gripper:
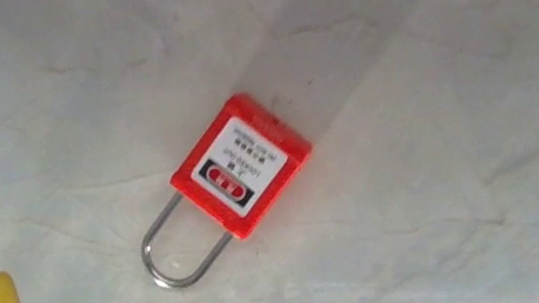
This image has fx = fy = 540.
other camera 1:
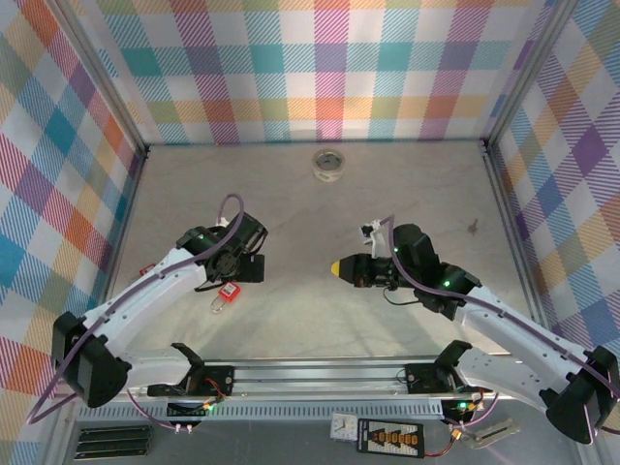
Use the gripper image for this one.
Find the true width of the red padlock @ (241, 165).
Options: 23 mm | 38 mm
38 mm

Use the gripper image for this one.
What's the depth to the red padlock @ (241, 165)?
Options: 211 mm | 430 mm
211 mm

